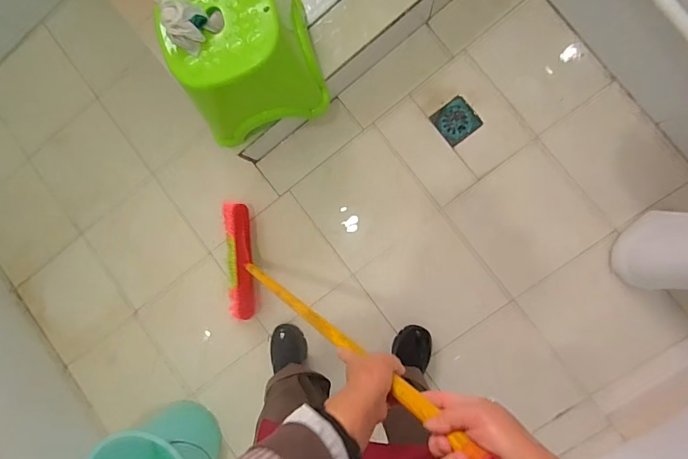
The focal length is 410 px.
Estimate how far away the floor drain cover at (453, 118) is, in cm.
111.7
